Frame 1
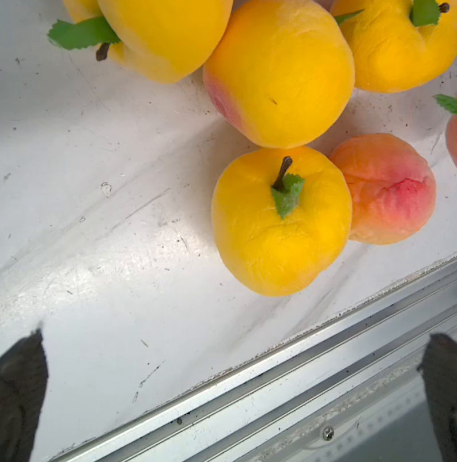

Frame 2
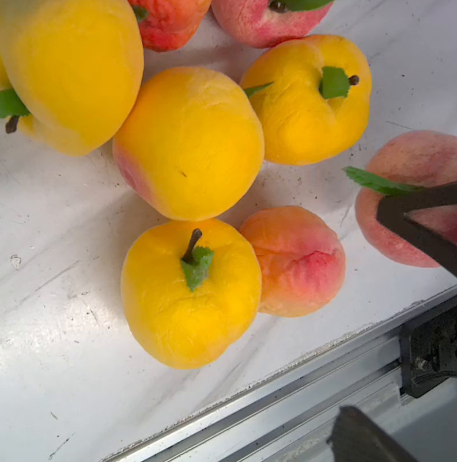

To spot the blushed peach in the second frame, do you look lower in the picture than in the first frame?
yes
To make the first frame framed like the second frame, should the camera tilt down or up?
up
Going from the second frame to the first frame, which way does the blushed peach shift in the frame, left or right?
right
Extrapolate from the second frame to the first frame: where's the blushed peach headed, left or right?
right
